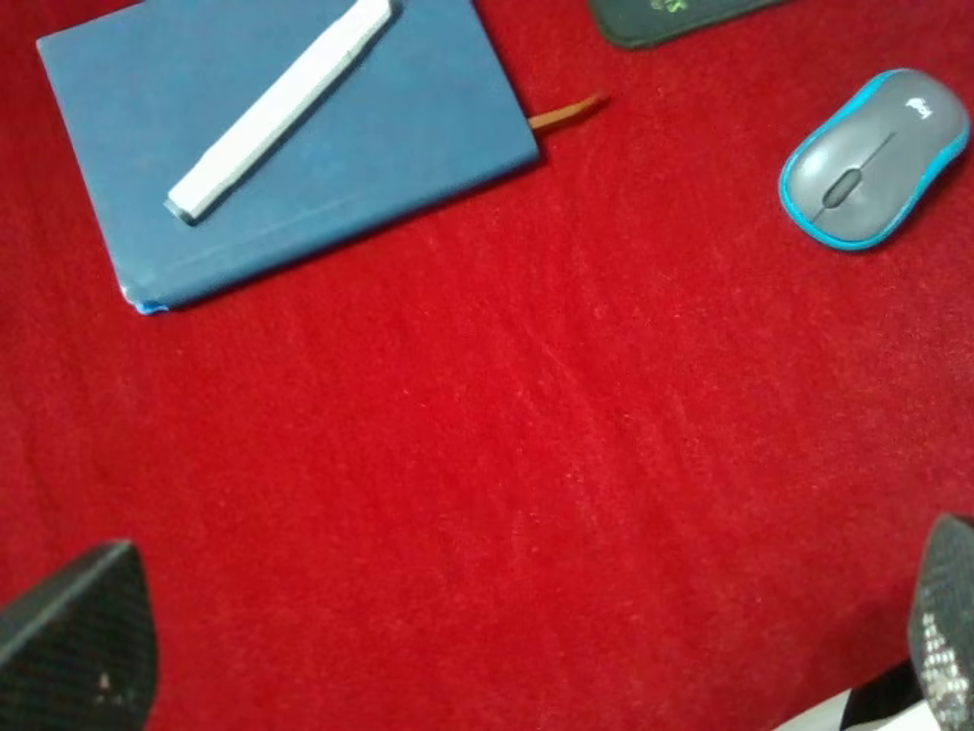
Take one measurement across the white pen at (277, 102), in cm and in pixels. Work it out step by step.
Real span ≈ 1.8 cm
Endpoints: (266, 92), (294, 119)
Apparent span = sqrt((294 - 266)^2 + (119 - 92)^2) = 39 px
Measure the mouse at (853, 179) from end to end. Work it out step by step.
Real span ≈ 8.9 cm
Endpoints: (808, 234), (936, 81)
Apparent span = sqrt((936 - 808)^2 + (234 - 81)^2) = 199 px
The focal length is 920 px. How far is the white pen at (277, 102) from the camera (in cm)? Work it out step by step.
Depth = focal length * real span / apparent span = 920 * 1.8 / 39 = 42.5 cm
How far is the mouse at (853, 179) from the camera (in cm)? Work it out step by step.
Depth = focal length * real span / apparent span = 920 * 8.9 / 199 = 41.1 cm
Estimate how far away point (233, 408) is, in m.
0.438
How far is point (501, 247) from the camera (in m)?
0.453
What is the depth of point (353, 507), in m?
0.425
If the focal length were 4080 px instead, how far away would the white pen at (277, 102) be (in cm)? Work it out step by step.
Depth = focal length * real span / apparent span = 4080 * 1.8 / 39 = 188.3 cm
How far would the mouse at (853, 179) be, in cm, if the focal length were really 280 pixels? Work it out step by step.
Depth = focal length * real span / apparent span = 280 * 8.9 / 199 = 12.5 cm
